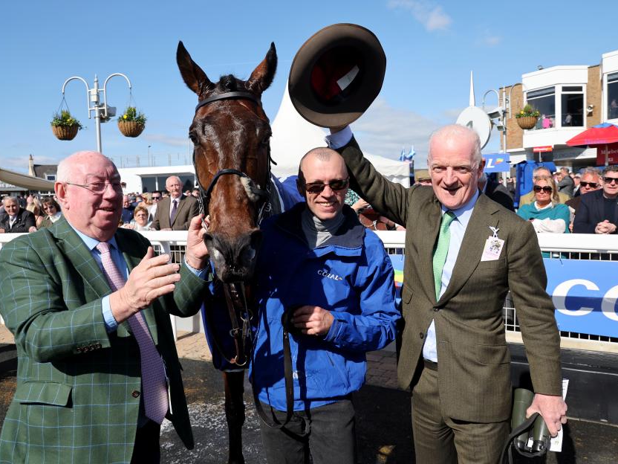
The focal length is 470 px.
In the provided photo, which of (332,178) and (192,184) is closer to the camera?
(332,178)

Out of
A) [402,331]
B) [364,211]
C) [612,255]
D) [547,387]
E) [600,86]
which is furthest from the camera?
[600,86]

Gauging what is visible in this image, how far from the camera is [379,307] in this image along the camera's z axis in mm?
2159

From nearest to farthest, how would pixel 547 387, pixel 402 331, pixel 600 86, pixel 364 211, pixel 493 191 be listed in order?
pixel 547 387
pixel 402 331
pixel 493 191
pixel 364 211
pixel 600 86

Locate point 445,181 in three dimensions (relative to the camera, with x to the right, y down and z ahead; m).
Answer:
(0.61, -0.22, 2.08)

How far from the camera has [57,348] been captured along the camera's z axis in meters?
1.66

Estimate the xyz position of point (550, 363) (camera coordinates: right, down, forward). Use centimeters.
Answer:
(103, 56, 197)

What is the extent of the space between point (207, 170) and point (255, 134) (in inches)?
12.3

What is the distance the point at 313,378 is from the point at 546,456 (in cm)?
242

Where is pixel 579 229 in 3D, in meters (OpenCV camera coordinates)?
(3.03, -0.03, 5.16)

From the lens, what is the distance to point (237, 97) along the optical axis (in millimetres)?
2584

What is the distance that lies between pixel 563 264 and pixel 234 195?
3583mm

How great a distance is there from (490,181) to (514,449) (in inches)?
81.8

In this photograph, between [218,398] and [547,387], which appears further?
[218,398]

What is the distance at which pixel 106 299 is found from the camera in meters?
1.69

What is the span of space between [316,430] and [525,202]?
5099 mm

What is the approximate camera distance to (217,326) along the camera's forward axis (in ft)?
8.90

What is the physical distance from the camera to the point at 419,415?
223 cm

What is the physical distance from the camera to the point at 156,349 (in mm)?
2110

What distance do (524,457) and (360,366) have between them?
86.2 inches

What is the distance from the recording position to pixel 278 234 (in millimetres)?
2250

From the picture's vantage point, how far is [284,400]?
207 centimetres

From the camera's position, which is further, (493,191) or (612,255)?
(612,255)
